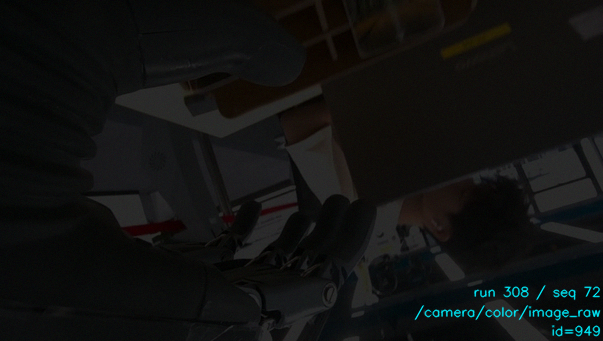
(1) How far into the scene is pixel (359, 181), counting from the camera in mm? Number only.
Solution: 274
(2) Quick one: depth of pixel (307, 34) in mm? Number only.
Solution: 155
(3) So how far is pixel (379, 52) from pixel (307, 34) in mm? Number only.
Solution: 37
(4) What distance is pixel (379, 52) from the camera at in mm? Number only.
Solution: 161
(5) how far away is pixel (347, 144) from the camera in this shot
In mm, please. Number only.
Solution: 282
